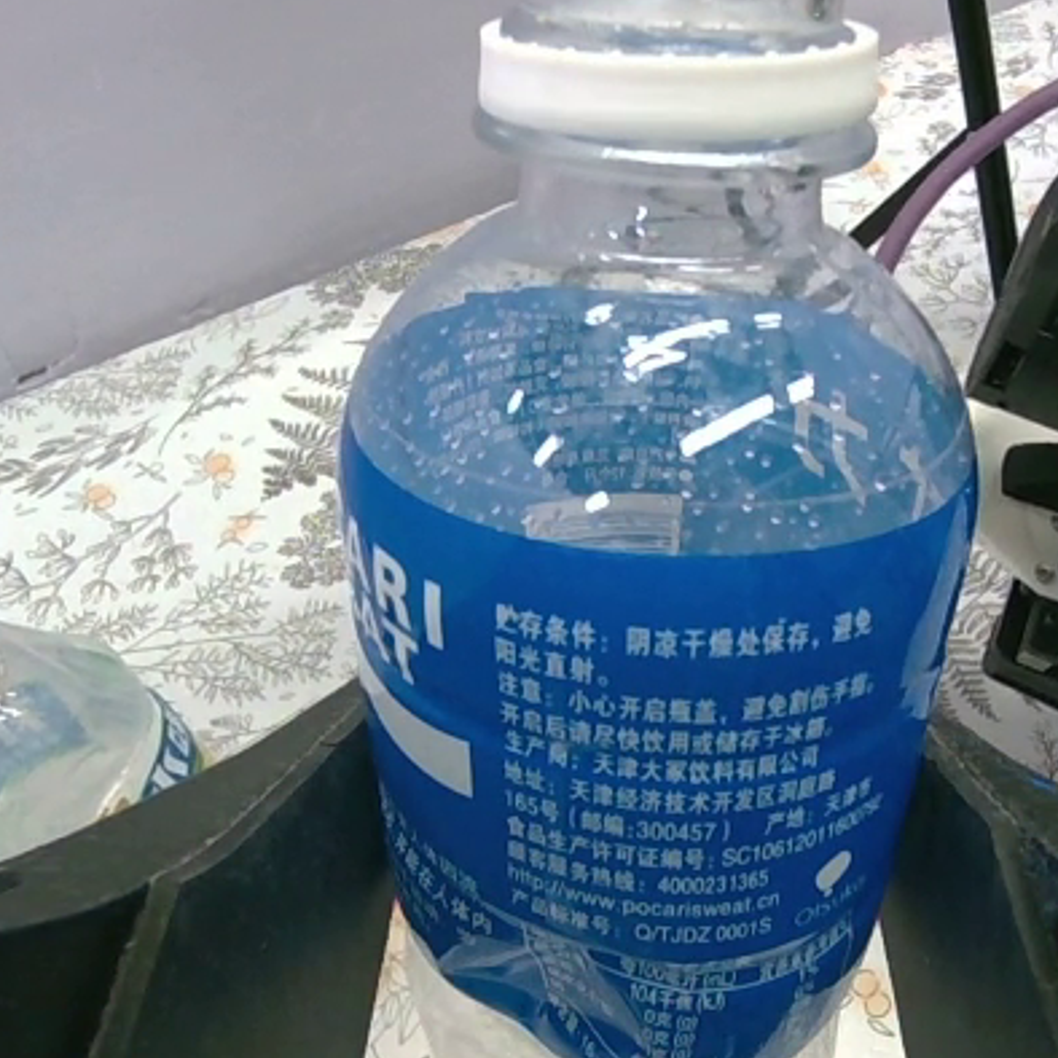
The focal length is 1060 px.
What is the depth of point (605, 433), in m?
0.084
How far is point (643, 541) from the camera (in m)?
0.080
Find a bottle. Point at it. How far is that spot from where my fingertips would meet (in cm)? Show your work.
Where the fingertips would meet: at (637, 696), depth ≈ 14.9 cm
Bottle: at (659, 444), depth ≈ 8.3 cm
Ahead = object depth − fingertip depth = 8.3 − 14.9 = -6.6 cm
Right of the fingertips ≈ 0.2 cm
Down from the fingertips ≈ -2.8 cm
Total distance = √(ahead² + right² + down²) = √((-6.6)² + 0.2² + (-2.8)²) = 7.2 cm
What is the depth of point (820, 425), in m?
0.087
